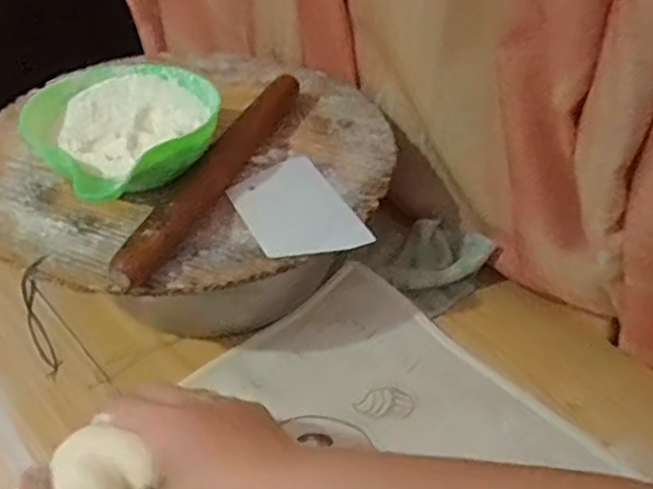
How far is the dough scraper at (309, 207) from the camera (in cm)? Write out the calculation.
Opposite edges: (290, 157), (350, 250)
Real size ~ 8.5 cm
Apparent size = sqrt((350 - 290)**2 + (250 - 157)**2) = 111 px
Focal length ~ 680 px
Depth = focal length * real size / apparent size = 680 * 8.5 / 111 = 52.1 cm
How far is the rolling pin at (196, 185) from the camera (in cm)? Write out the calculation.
Opposite edges: (298, 82), (117, 284)
Real size ~ 21.2 cm
Apparent size = sqrt((298 - 117)**2 + (284 - 82)**2) = 271 px
Depth = focal length * real size / apparent size = 680 * 21.2 / 271 = 53.2 cm
